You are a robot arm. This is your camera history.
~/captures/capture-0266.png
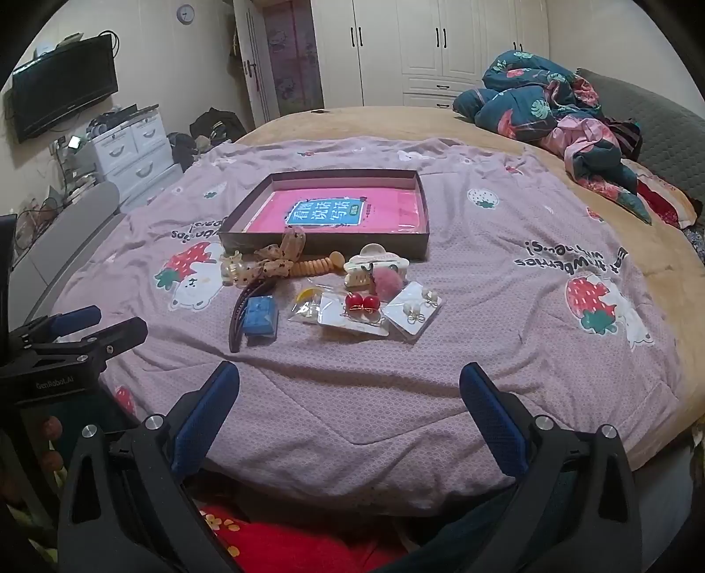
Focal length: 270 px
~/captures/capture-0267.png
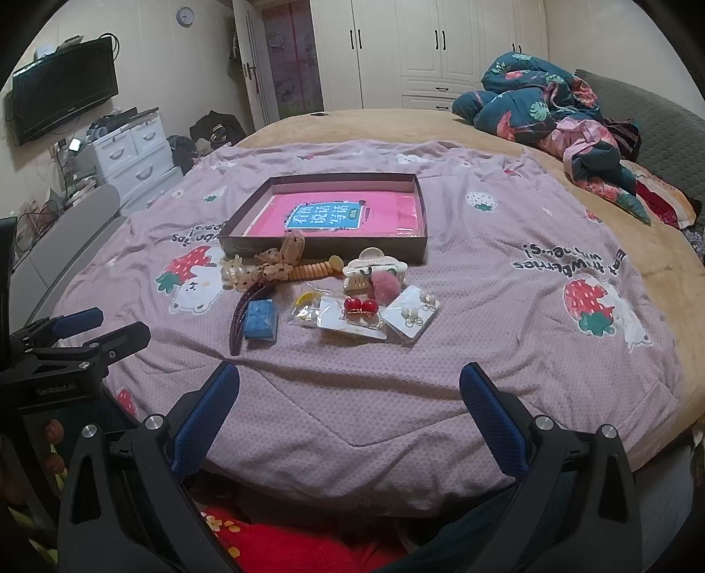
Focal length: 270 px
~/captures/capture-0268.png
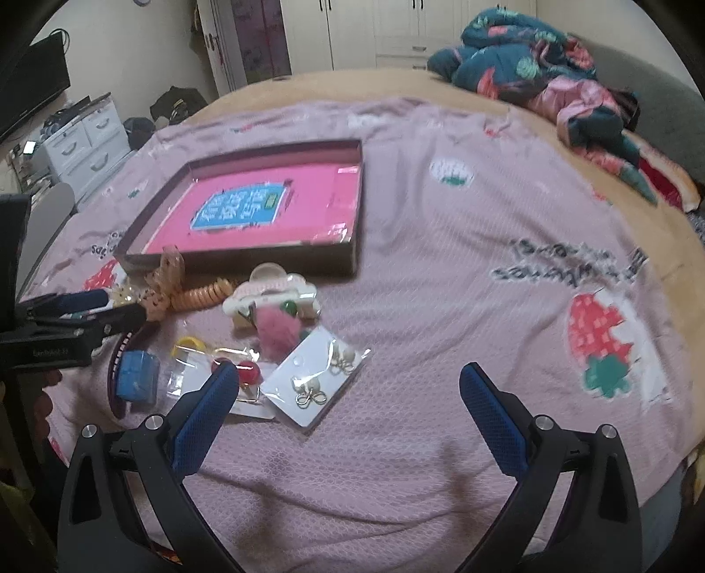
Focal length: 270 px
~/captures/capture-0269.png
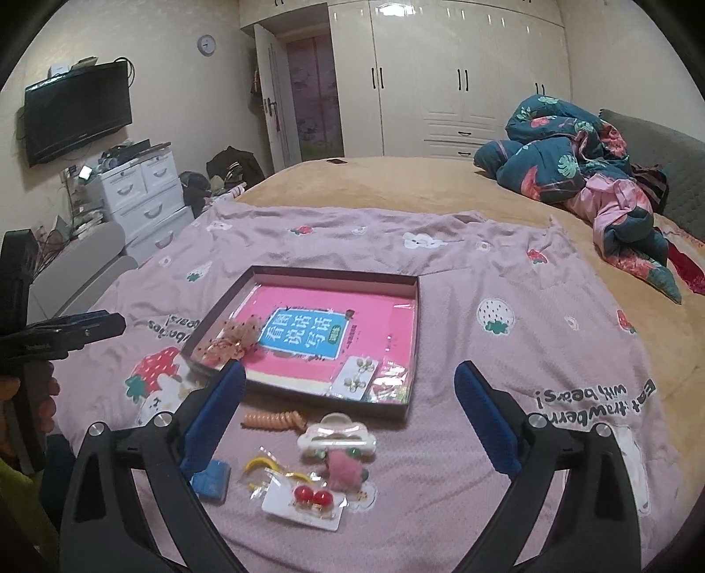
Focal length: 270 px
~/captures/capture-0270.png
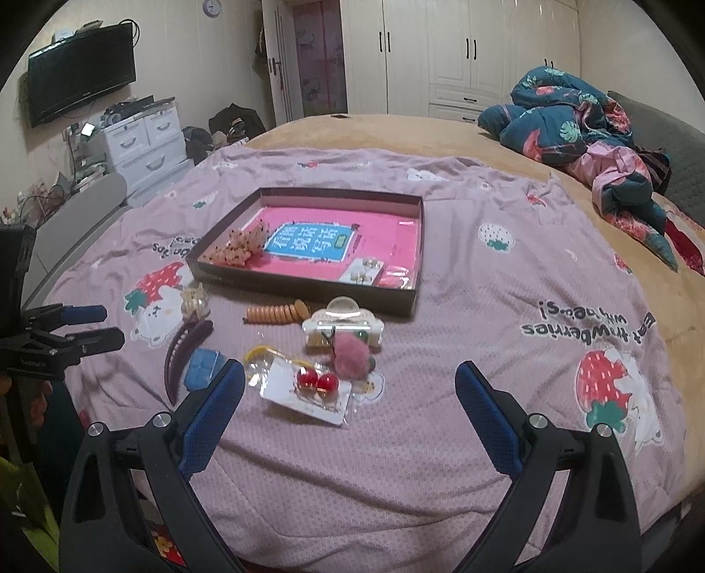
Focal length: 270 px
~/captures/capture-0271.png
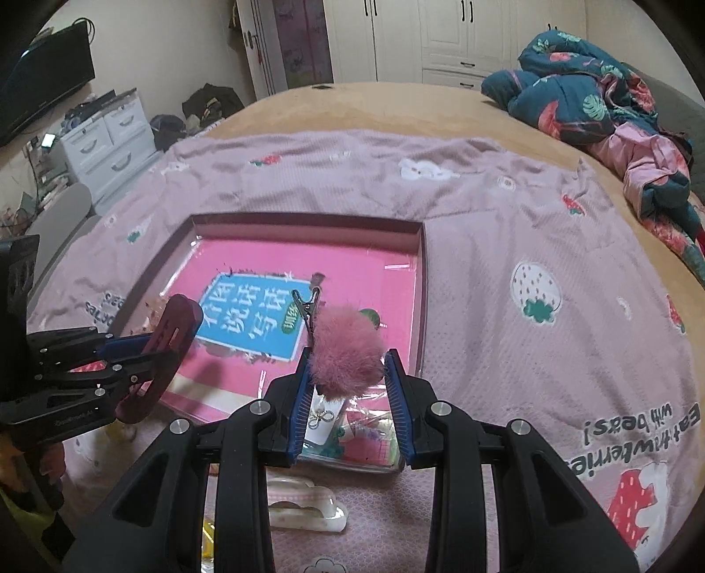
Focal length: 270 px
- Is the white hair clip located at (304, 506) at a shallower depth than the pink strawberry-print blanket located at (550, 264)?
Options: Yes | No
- Yes
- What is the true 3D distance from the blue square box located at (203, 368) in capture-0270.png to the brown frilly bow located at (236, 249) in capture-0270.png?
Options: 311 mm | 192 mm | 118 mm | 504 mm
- 192 mm
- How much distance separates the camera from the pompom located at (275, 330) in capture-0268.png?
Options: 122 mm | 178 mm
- 178 mm
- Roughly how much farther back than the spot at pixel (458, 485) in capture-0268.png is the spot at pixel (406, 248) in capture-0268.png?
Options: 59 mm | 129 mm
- 129 mm
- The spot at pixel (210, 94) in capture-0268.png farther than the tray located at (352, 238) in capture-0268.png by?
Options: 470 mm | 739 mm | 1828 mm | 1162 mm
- 1828 mm
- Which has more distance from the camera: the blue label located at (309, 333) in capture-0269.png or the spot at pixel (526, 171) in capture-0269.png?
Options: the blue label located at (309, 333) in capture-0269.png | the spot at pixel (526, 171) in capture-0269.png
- the spot at pixel (526, 171) in capture-0269.png
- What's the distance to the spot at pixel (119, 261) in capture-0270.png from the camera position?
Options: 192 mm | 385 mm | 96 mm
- 385 mm
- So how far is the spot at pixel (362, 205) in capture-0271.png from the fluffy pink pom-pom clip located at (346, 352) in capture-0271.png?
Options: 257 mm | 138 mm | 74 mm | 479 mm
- 257 mm
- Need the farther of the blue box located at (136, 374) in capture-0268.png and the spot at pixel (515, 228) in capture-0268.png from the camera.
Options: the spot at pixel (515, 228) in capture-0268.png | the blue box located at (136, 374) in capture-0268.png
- the spot at pixel (515, 228) in capture-0268.png
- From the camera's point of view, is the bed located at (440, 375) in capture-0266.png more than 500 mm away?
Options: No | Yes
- No
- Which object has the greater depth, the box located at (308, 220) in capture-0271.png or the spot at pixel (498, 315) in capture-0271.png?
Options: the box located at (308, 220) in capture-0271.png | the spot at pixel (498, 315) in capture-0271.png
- the box located at (308, 220) in capture-0271.png
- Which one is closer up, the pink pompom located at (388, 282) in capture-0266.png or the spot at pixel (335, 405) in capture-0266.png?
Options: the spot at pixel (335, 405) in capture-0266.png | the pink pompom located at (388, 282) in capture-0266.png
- the spot at pixel (335, 405) in capture-0266.png
